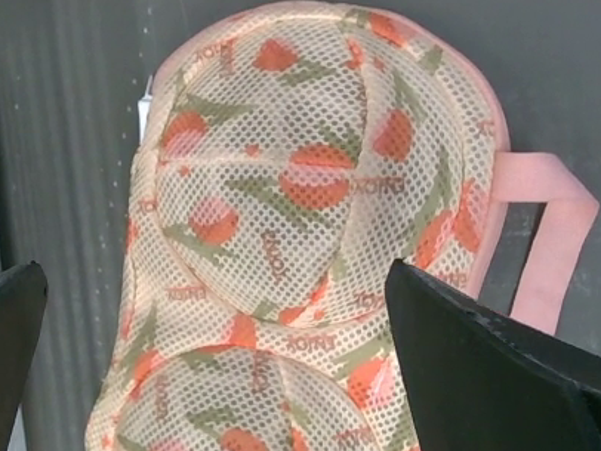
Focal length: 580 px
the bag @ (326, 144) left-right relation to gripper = Right.
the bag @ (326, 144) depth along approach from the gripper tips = 9.4 cm.
